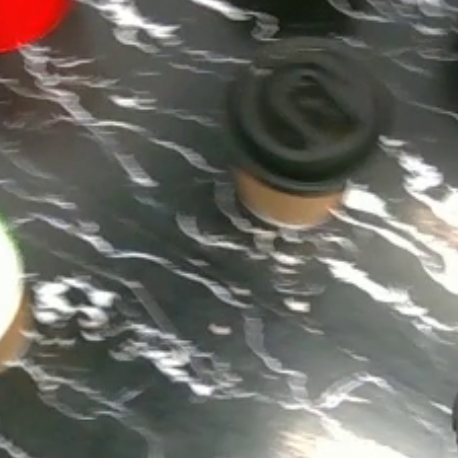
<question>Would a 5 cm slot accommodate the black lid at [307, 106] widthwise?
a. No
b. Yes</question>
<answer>a</answer>
